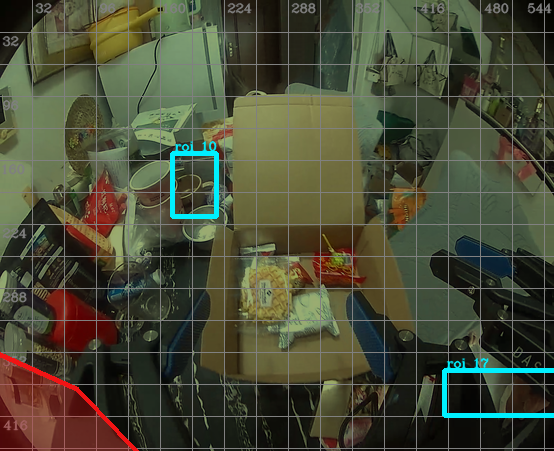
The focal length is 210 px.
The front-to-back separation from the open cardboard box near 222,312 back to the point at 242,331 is 6.9 centimetres.
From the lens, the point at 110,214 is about 36.0 centimetres away.
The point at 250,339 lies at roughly 32.8 centimetres from the camera.
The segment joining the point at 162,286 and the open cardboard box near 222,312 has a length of 20.5 centimetres.
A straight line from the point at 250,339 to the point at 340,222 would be 25.3 centimetres long.
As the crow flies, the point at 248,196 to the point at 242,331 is 23.1 centimetres.
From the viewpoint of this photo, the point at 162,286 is 38.8 centimetres away.
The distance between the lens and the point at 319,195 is 35.3 centimetres.
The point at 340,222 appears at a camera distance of 35.9 centimetres.
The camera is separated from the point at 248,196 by 35.3 centimetres.
